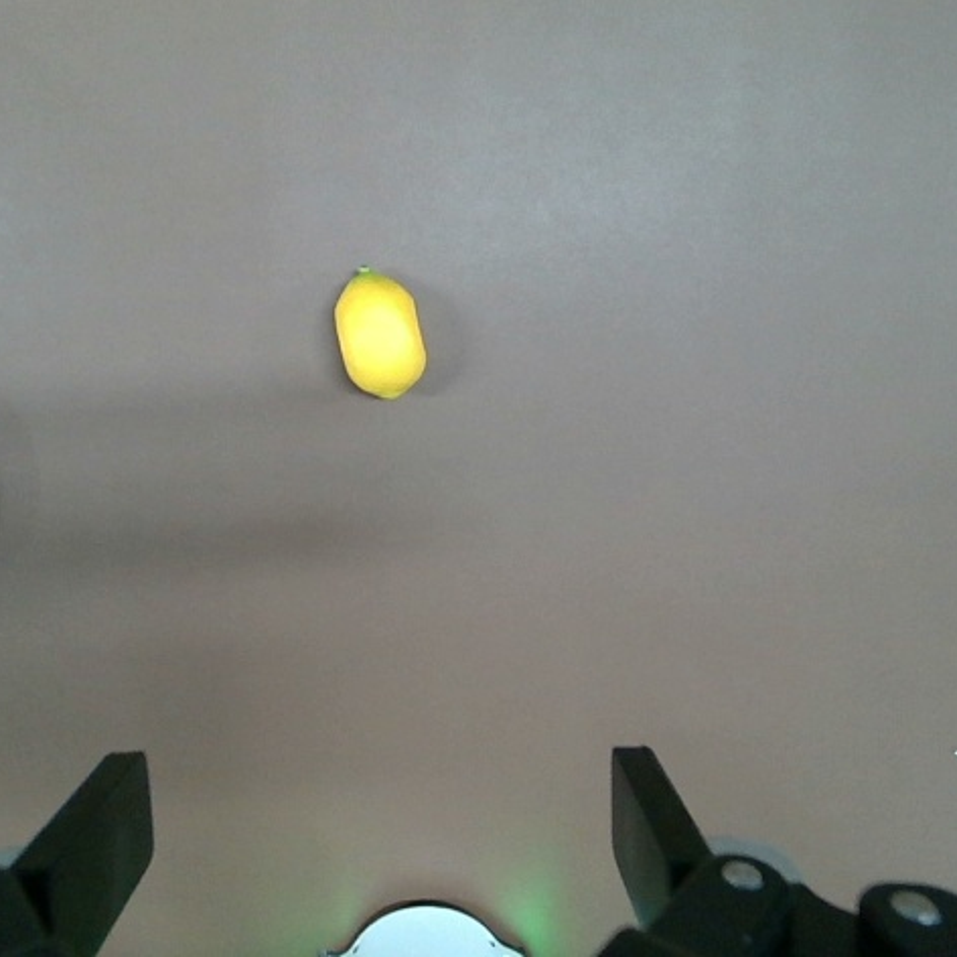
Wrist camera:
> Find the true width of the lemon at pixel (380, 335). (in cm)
The lemon at pixel (380, 335): about 5.9 cm.
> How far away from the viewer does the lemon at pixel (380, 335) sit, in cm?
It's about 52.6 cm away.
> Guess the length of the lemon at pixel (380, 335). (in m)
Best guess, 0.091 m.
